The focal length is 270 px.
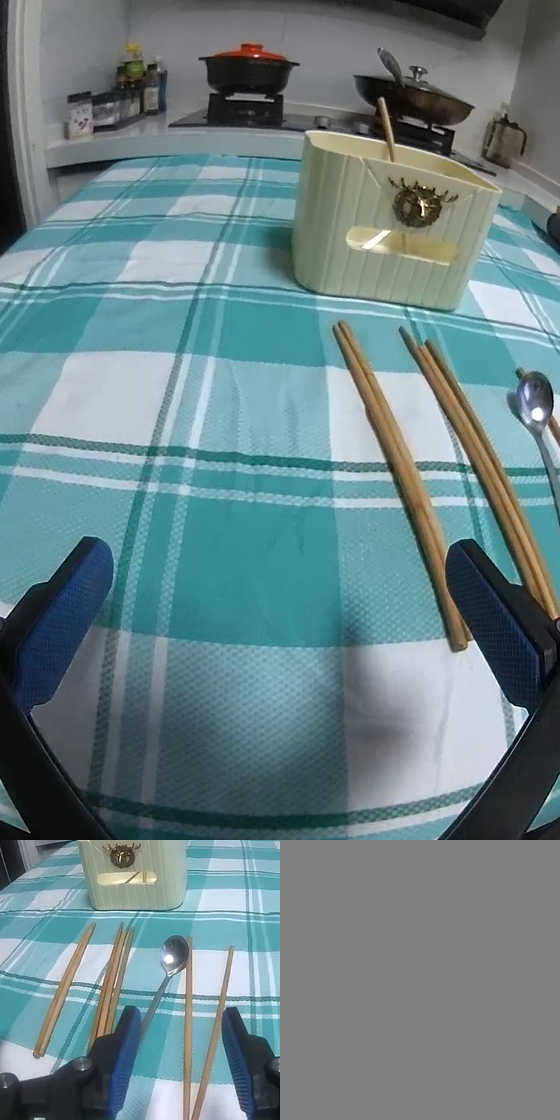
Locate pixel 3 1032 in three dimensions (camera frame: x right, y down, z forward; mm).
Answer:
(-153, 62, 270)

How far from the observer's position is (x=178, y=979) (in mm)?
292

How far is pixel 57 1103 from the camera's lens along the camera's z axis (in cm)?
6.4

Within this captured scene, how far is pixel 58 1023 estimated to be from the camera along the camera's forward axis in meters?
0.269

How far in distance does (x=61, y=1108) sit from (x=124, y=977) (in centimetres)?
24.7

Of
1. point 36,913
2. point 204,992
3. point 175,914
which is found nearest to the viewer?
point 204,992

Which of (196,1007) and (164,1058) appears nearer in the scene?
(164,1058)

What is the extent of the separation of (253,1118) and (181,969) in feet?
0.799

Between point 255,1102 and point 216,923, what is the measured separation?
325 millimetres

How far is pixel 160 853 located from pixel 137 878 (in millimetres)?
55

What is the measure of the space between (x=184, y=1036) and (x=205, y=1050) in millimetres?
25

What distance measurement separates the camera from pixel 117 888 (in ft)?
1.308

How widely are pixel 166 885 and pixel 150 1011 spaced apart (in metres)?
0.206

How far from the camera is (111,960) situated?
328mm

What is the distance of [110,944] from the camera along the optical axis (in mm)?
358

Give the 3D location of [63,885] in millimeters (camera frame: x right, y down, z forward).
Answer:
(-174, -199, 545)

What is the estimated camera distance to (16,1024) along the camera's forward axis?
0.277 metres

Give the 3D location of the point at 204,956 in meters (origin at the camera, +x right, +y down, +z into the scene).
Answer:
(0.077, -0.028, 0.313)

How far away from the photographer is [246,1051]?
81mm

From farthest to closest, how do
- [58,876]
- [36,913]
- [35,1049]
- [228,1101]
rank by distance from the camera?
[58,876] > [36,913] > [35,1049] > [228,1101]

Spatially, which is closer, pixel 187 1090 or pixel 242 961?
pixel 187 1090

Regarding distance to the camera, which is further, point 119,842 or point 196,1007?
point 119,842

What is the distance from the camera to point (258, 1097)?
0.066 metres
